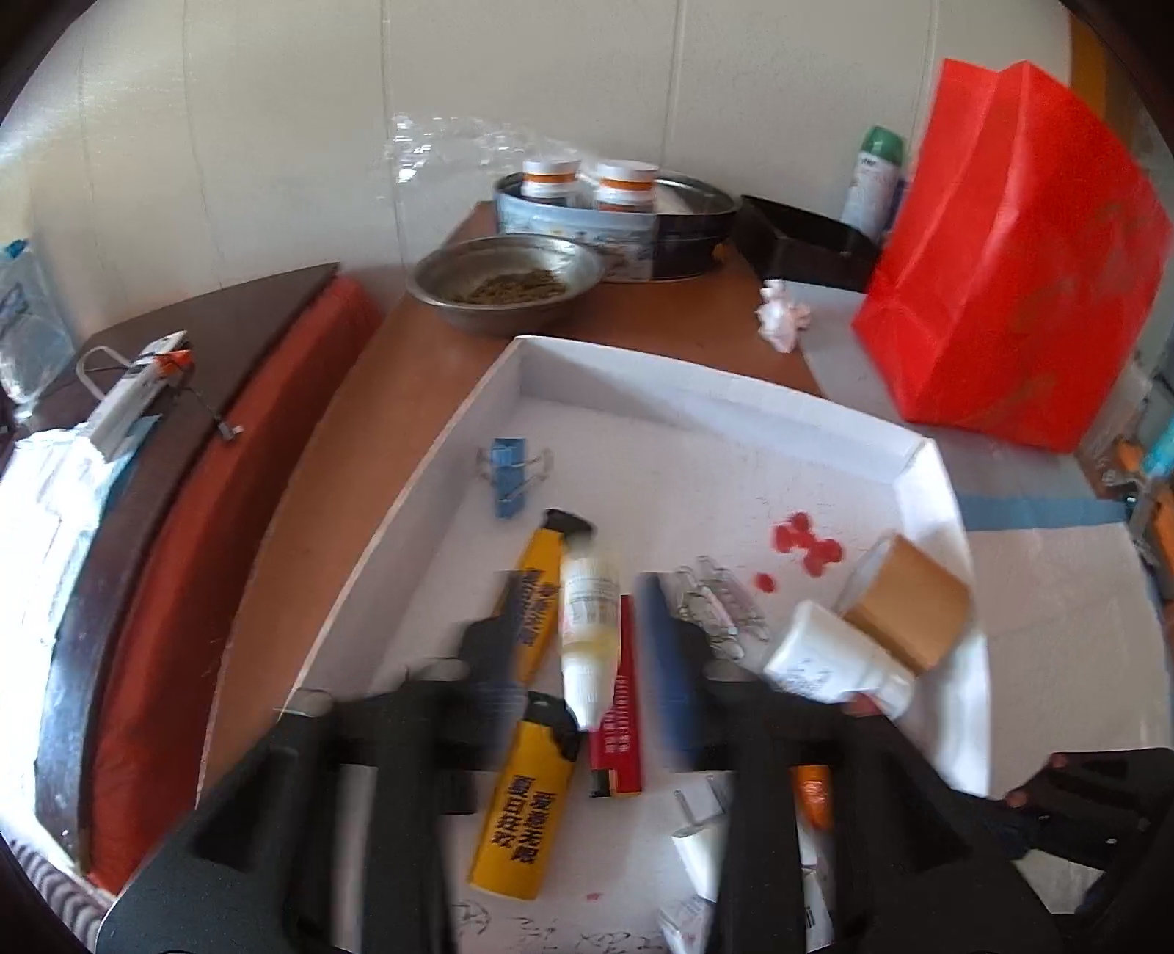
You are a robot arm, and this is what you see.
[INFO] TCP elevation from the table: 0.052 metres.
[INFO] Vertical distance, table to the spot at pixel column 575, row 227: 0.049 metres.
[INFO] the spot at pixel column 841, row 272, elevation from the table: 0.040 metres.
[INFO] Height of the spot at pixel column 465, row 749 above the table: 0.095 metres.
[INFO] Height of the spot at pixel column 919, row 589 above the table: 0.047 metres.
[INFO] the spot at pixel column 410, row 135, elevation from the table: 0.125 metres.
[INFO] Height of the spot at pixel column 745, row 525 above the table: 0.000 metres.
